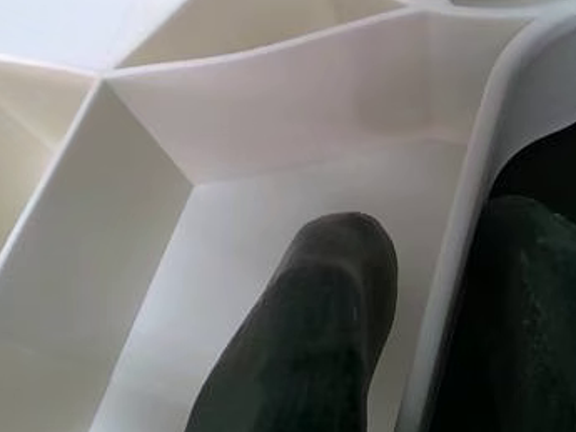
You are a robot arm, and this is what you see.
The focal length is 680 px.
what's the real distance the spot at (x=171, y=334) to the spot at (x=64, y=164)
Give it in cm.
Straight line: 3.7 centimeters.
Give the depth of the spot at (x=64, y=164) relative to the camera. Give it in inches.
That's 4.6 inches.
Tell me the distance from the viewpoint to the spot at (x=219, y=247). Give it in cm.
Depth: 13.6 centimeters.
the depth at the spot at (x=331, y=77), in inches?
The camera is 4.3 inches from the spot at (x=331, y=77).
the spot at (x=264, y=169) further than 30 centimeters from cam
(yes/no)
No
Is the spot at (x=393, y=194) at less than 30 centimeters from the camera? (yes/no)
Yes
